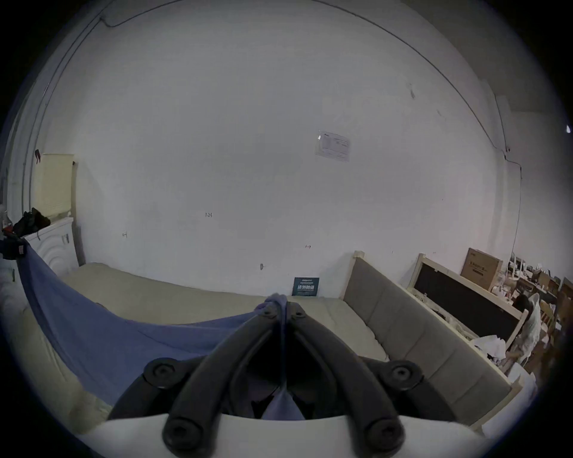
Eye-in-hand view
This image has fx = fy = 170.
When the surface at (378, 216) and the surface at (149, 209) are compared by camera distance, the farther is the surface at (378, 216).
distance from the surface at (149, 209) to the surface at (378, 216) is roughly 151.3 centimeters
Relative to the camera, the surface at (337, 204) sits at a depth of 101.4 centimeters.
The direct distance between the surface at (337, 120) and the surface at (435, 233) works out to 141.4 centimeters.
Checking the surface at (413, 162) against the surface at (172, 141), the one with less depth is the surface at (172, 141).
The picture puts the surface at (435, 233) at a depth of 125.1 centimeters.
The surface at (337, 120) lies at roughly 88.4 centimeters from the camera.
